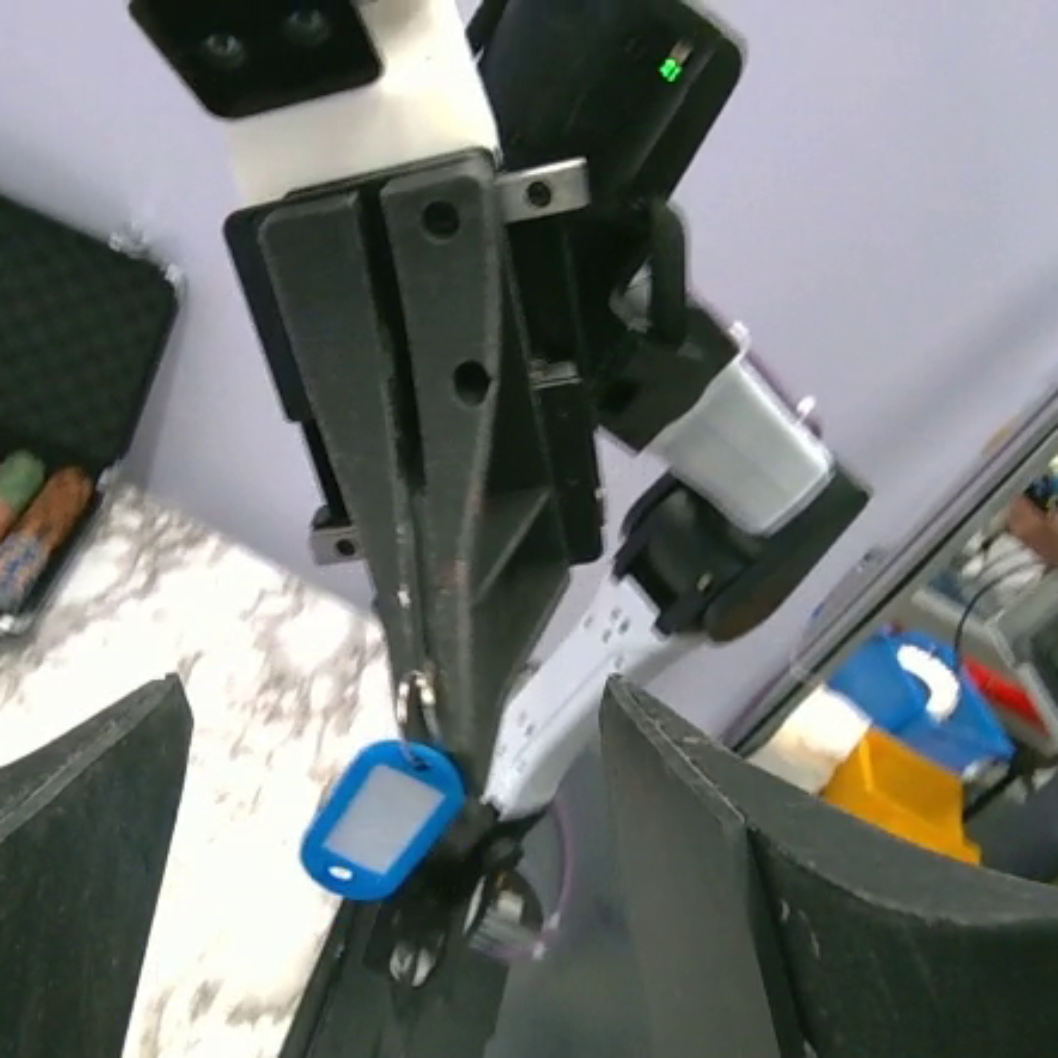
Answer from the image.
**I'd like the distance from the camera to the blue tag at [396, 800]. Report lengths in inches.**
Around 7.0 inches.

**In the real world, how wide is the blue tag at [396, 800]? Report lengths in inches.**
0.9 inches or so.

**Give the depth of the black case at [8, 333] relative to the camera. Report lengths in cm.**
85.8 centimeters, roughly.

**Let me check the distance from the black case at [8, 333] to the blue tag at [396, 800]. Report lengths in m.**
Around 0.826 meters.

